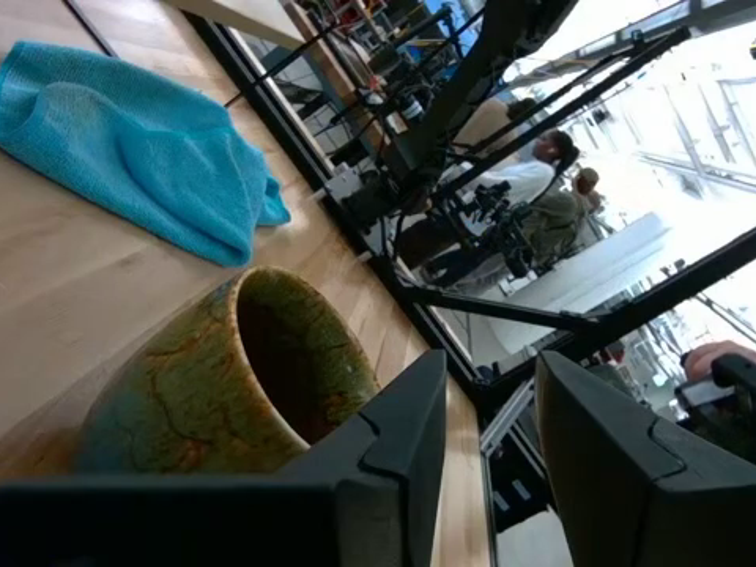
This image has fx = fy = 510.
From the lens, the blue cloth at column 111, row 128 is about 35.0 cm away.
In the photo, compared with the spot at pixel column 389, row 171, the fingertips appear lower.
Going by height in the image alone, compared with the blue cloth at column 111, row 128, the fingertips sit lower.
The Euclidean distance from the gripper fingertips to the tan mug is 10.3 cm.
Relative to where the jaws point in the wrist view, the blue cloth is 4.0 cm up.
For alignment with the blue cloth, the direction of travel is left.
